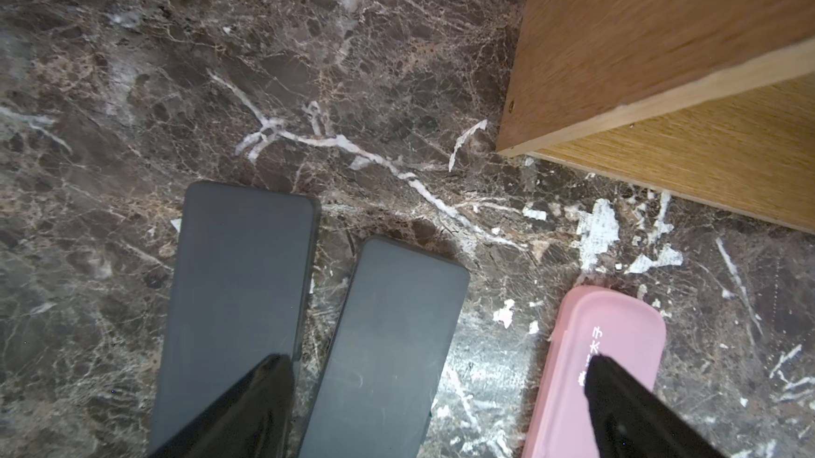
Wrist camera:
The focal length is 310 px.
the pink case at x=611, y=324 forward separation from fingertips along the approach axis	9.0 centimeters
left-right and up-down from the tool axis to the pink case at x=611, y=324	11.7 centimeters to the right; 8.2 centimeters down
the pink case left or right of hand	right
